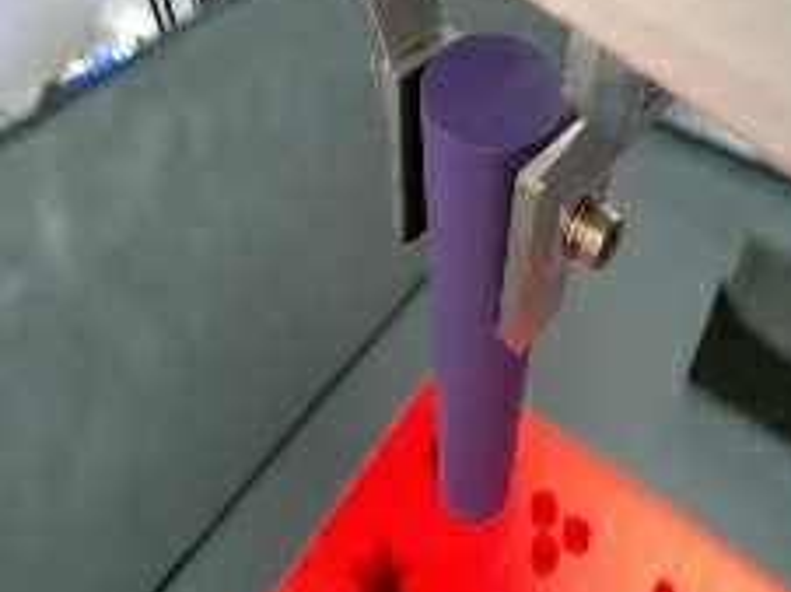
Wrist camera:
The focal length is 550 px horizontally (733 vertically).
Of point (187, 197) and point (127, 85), point (187, 197) is lower.
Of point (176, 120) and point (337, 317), point (176, 120) is higher.
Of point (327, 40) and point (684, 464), point (327, 40) is higher.
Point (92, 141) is 5.7 inches above the table.
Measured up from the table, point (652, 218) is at 0.0 inches.
